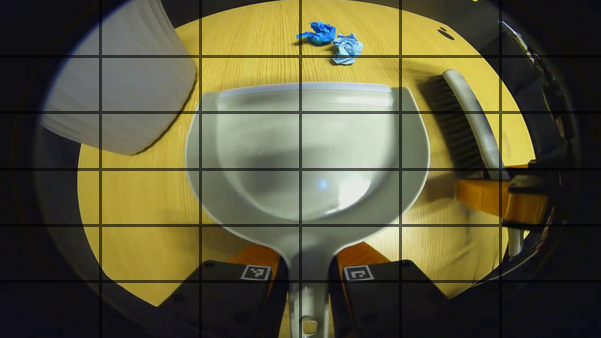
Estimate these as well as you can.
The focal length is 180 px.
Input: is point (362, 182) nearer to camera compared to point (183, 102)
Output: Yes.
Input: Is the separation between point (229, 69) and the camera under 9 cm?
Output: No.
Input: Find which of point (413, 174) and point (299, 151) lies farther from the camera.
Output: Point (299, 151).
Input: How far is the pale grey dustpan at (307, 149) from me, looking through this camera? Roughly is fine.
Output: 16 cm.
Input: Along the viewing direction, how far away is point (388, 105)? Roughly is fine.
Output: 15 cm.
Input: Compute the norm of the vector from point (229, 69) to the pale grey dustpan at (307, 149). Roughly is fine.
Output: 17 cm.
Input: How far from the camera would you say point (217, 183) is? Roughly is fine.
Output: 14 cm.
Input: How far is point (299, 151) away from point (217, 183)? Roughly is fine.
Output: 8 cm.
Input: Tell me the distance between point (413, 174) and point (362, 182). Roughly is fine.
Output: 4 cm.
